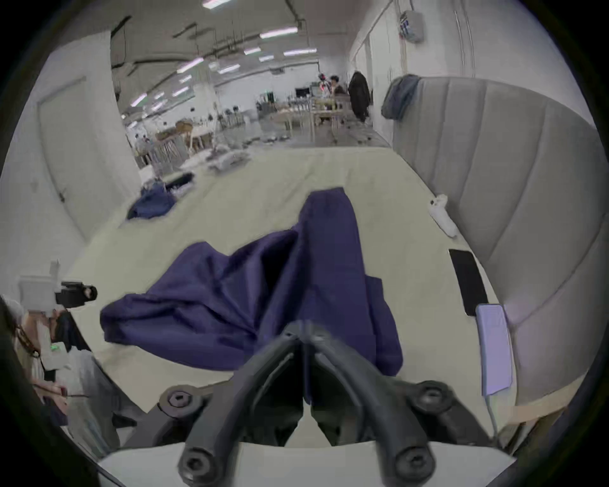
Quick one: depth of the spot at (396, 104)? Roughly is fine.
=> I'd estimate 52 cm.
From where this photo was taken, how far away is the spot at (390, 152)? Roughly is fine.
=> About 76 cm from the camera.
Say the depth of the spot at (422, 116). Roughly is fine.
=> I'd say 43 cm.
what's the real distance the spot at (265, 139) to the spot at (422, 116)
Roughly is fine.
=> I get 364 cm.
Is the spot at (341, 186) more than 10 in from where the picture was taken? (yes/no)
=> Yes
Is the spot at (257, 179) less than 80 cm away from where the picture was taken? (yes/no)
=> Yes
